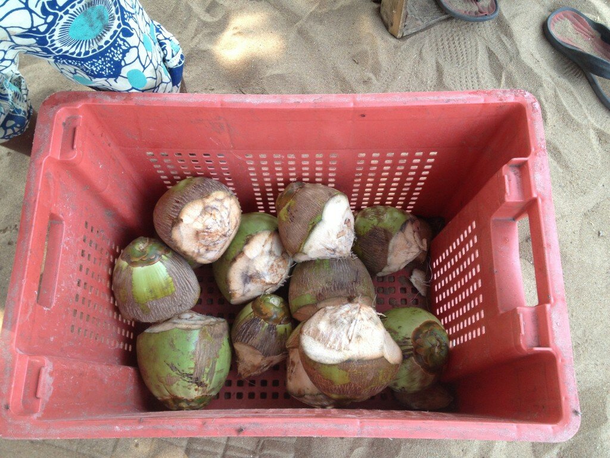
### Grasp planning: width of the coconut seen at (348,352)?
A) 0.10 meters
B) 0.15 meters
B) 0.15 meters

